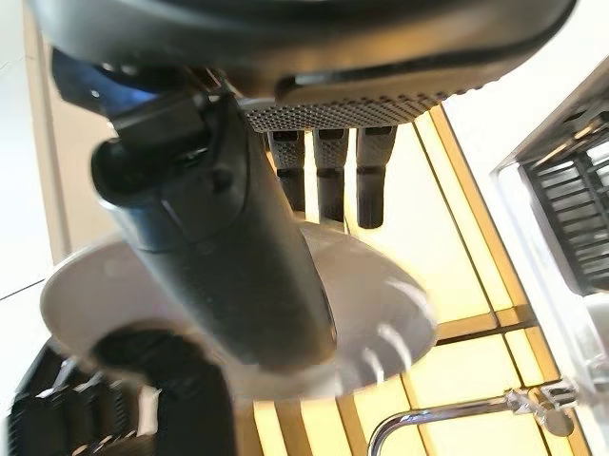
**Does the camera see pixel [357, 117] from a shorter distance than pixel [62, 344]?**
yes

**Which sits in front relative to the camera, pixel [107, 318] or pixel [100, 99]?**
It looks like pixel [100, 99] is nearer.

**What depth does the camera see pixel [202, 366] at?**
Roughly 10.8cm.

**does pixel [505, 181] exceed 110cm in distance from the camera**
no

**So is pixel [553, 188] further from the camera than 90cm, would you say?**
no

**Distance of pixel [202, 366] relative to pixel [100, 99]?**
It comes to 9.3cm.

